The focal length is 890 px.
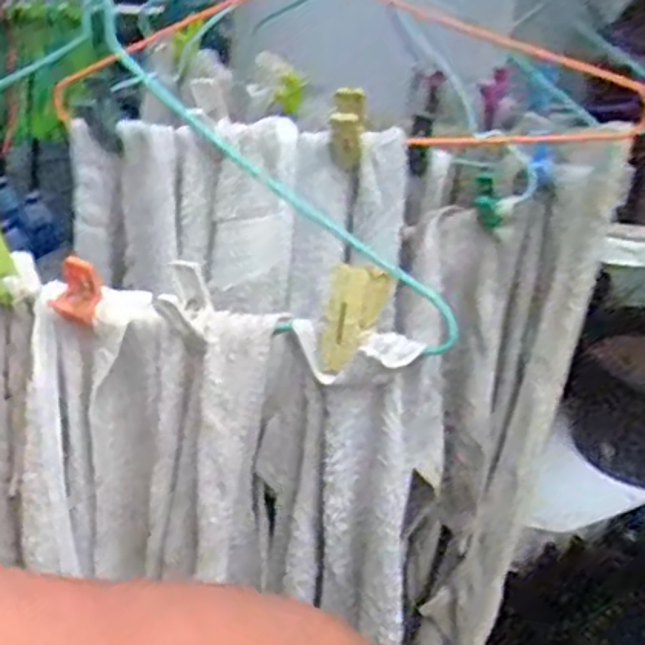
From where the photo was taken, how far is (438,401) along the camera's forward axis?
81.1 centimetres

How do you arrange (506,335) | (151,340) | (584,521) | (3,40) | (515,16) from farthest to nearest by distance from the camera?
(3,40) > (584,521) > (515,16) > (506,335) > (151,340)

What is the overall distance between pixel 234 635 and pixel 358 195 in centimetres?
42.1

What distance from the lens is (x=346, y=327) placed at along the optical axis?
19.53 inches

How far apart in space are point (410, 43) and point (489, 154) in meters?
0.268

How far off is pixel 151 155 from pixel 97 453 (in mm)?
230

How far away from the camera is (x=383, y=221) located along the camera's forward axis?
67.8 centimetres

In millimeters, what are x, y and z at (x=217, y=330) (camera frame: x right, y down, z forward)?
(-61, 5, 520)

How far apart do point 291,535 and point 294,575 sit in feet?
0.101

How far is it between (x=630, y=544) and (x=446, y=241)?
1306 millimetres

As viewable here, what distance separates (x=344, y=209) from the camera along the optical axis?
67.6 centimetres

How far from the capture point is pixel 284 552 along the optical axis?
0.582 metres

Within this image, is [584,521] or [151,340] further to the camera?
[584,521]

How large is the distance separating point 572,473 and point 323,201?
2.557 ft

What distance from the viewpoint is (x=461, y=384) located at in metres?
0.823

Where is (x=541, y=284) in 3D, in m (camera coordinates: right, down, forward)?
(0.200, -0.034, 0.838)

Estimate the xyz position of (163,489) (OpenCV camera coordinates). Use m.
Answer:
(-0.108, 0.113, 0.599)

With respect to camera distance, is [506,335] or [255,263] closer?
[255,263]

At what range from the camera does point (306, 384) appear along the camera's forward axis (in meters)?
0.526

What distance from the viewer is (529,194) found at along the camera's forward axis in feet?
2.415

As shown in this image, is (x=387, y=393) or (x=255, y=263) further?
(x=255, y=263)

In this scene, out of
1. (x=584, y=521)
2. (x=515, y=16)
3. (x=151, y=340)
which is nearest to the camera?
(x=151, y=340)

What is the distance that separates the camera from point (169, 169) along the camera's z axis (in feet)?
2.239
